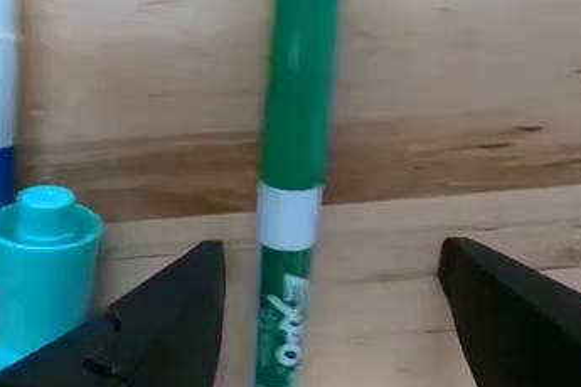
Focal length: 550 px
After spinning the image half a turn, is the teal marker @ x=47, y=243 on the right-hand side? yes
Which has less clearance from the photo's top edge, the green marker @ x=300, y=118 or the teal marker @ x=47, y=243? the green marker
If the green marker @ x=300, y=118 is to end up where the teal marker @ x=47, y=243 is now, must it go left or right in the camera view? left
